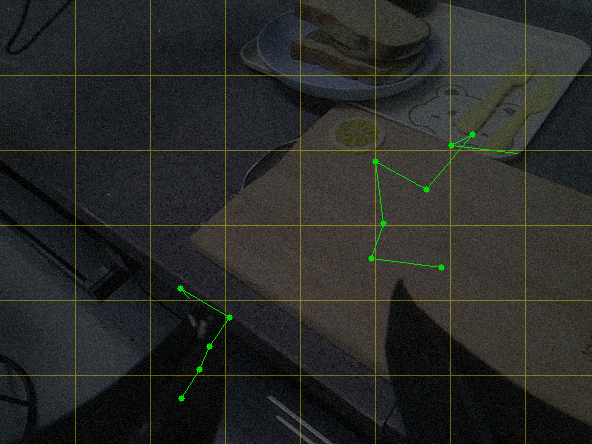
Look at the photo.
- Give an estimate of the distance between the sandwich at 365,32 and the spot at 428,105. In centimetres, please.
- 10.8 cm
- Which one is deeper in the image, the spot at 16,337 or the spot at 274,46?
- the spot at 16,337
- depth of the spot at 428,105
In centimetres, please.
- 52.1 cm
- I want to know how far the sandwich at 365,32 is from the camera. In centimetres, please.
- 50.9 cm
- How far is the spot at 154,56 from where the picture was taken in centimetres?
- 64.4 cm
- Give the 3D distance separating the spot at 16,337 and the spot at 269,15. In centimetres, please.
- 115.2 cm
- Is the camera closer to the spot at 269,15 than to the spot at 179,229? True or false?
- false
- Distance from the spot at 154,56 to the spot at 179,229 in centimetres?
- 32.7 cm
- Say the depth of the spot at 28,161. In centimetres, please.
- 51.6 cm
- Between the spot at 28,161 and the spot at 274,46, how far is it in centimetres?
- 32.1 cm
